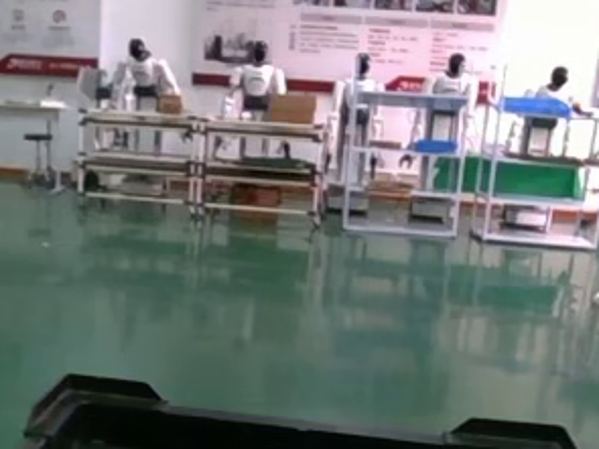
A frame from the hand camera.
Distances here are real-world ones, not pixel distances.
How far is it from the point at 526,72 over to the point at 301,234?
about 236cm
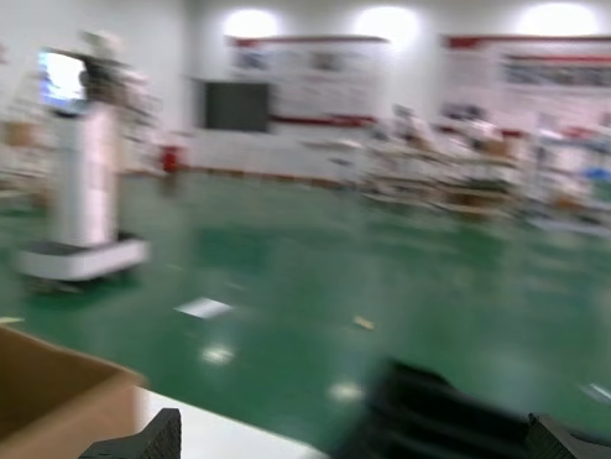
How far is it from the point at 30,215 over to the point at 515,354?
about 458cm
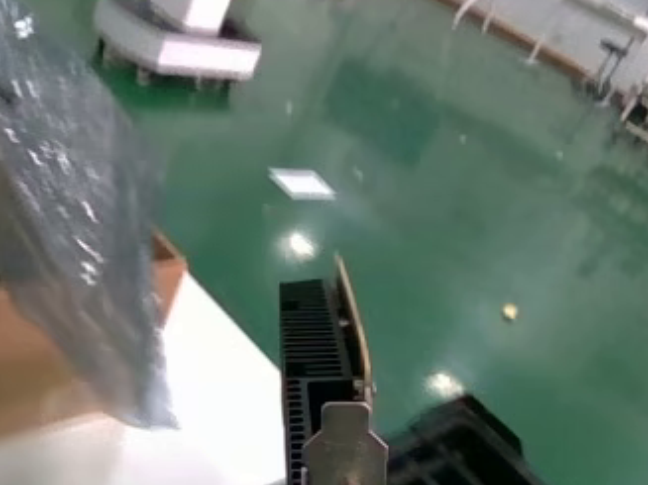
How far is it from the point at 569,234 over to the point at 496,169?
about 60cm
